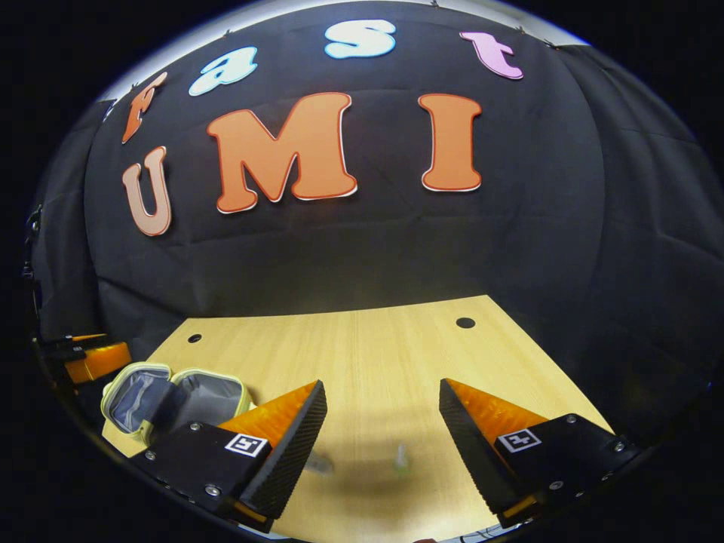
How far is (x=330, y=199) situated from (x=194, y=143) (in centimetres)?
42.9

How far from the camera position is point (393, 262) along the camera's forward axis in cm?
63.4

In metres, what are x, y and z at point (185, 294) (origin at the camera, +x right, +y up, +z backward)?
(-0.612, -0.083, -0.670)

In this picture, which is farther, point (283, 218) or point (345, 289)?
point (345, 289)

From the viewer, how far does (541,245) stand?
0.597 meters

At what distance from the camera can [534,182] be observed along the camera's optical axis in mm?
504

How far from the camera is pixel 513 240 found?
0.597 meters

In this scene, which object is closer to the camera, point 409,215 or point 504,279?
point 409,215

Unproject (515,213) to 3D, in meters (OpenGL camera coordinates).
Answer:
(0.421, 0.186, -0.557)

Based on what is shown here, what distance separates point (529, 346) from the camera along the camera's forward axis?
0.440 metres

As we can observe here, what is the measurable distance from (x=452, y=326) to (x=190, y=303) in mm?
846

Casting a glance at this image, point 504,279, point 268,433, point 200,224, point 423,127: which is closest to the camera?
point 268,433

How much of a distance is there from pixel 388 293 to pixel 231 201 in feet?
1.680

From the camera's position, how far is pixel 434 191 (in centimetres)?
53.4

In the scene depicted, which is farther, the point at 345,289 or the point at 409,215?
the point at 345,289

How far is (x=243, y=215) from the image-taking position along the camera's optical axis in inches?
21.54

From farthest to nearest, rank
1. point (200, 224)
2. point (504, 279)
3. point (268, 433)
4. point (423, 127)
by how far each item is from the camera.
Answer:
point (504, 279) > point (200, 224) > point (423, 127) > point (268, 433)

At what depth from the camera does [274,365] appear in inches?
19.80

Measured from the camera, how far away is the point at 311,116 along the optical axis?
42.7 cm

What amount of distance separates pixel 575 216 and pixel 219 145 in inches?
40.77

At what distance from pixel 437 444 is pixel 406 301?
47.8 cm

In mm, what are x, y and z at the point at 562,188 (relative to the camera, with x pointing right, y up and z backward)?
(597, 291, -498)

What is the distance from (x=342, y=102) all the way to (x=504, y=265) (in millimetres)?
665
